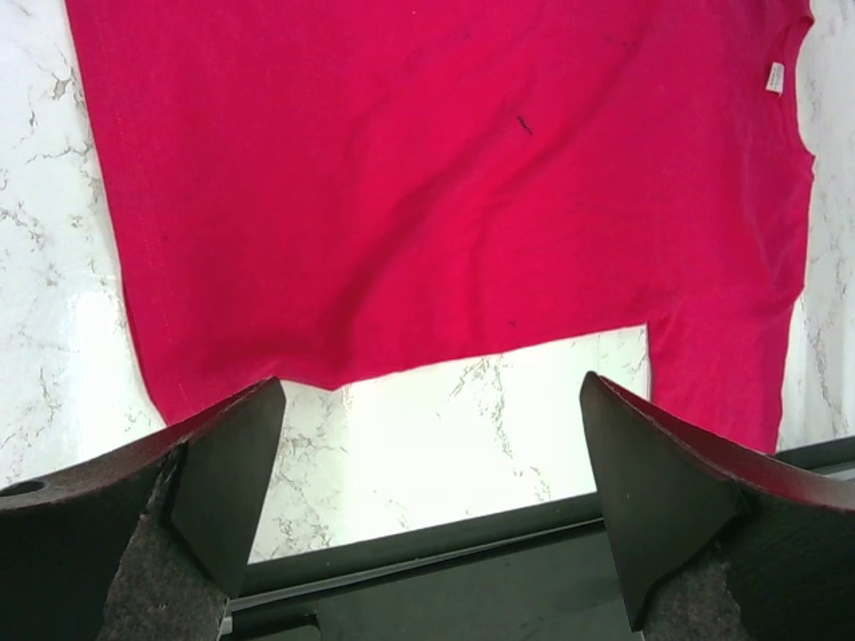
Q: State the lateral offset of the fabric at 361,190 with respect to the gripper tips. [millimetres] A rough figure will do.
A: left 46
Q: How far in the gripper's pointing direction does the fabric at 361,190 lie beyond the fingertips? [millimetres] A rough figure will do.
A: 205
